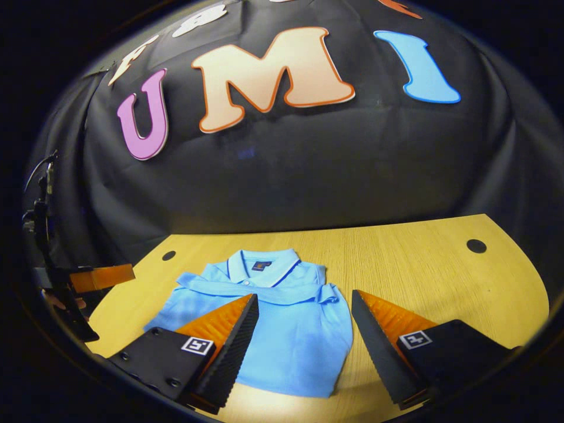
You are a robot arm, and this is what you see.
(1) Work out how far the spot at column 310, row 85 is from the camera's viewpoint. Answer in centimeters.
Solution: About 30.2 centimeters from the camera.
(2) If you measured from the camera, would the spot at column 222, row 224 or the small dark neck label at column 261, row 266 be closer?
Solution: the small dark neck label at column 261, row 266
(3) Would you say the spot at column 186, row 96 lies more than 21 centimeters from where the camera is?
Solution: Yes
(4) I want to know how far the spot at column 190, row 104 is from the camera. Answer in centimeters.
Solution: Roughly 34.5 centimeters from the viewpoint.
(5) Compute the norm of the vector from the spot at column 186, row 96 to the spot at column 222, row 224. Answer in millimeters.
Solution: 418 millimeters
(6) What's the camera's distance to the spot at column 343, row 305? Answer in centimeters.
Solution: 24.3 centimeters or so.
